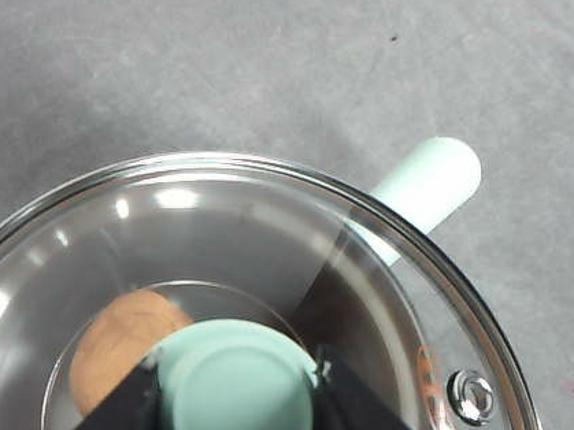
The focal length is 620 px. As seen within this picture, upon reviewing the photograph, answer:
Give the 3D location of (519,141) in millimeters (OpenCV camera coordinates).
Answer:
(158, -50, 441)

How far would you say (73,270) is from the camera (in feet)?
0.552

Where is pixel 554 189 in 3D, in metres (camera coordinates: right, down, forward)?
(0.176, -0.017, 0.430)

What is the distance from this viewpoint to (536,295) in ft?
1.288

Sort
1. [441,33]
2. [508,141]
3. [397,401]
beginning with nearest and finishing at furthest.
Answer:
[397,401], [508,141], [441,33]

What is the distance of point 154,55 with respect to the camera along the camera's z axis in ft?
1.360

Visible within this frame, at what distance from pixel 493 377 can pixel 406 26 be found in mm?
354

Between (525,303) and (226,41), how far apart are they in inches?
10.14

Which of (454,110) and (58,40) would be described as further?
(454,110)

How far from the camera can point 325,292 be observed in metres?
0.182

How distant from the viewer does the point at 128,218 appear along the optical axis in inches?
6.75

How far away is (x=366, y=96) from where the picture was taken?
434mm

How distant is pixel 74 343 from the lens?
17.4 cm

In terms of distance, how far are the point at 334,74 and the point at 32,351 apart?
1.053ft

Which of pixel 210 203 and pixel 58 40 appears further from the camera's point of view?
pixel 58 40

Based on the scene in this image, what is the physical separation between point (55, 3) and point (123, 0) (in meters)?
0.046

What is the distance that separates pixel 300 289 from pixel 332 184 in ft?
0.107

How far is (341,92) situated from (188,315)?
0.916ft

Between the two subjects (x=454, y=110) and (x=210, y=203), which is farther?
(x=454, y=110)

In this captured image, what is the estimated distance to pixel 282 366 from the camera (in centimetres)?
11.3

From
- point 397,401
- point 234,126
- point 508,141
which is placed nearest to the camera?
point 397,401

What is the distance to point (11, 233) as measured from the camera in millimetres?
157

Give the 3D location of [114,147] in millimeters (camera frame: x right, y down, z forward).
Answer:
(-107, -42, 380)
